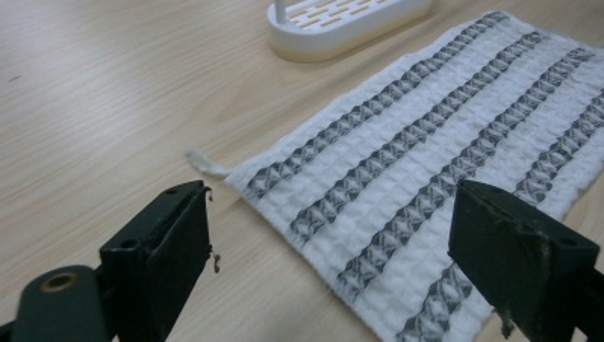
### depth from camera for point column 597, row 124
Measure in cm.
21.1 cm

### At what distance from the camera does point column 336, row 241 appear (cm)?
16.7 cm

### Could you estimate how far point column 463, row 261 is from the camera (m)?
0.091 m

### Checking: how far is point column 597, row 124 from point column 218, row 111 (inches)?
9.9 in

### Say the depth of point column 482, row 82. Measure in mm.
240 mm

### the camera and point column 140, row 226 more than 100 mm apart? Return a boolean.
false

